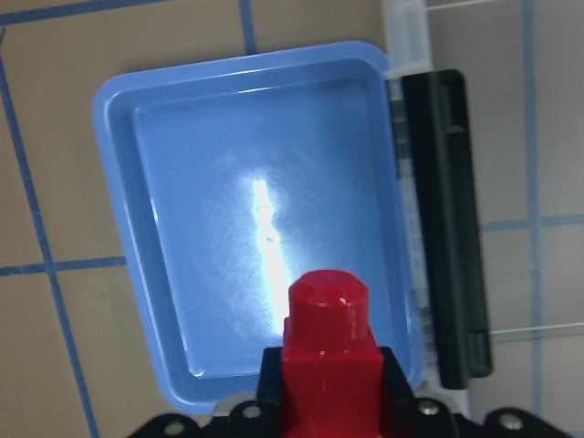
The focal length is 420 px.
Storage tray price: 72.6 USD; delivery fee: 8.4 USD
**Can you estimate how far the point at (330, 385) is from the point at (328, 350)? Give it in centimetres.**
1.0

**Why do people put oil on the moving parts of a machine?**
Oil reduces friction, so the parts move more smoothly and wear out more slowly.

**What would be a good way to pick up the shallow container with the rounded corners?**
Grip it by its raised rim and keep it level as you lift.

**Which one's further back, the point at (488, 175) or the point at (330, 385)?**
point at (488, 175)

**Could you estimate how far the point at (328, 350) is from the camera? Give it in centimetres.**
13.2

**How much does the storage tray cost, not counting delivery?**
The storage tray costs 72.6 USD.

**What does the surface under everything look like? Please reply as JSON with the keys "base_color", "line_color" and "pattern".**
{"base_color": "tan", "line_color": "blue", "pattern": "grid"}

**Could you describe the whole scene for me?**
An empty blue tray with rounded corners lies on a tan surface marked with blue lines, and a bright streak of light reflects off its base. Beside it on the right is a clear, see-through item with a long black piece along its edge. A red gripper part with dark hardware reaches in from the bottom of the view.

